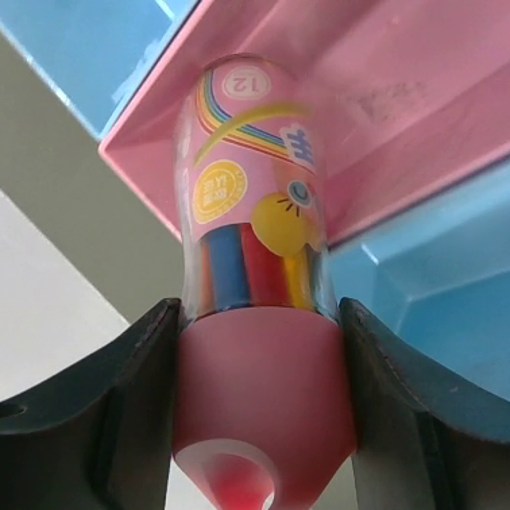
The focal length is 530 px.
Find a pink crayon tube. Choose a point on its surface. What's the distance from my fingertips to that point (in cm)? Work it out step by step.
Where the fingertips would meet: pixel (262, 314), depth ≈ 14.9 cm
Pink crayon tube: pixel (262, 410), depth ≈ 10.6 cm
Ahead = object depth − fingertip depth = 10.6 − 14.9 = -4.3 cm
Right of the fingertips ≈ 0.0 cm
Down from the fingertips ≈ 1.4 cm
Distance = √(ahead² + right² + down²) = √((-4.3)² + 0.0² + 1.4²) = 4.5 cm
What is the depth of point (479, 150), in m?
0.132
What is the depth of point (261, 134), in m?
0.146
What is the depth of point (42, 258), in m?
0.415
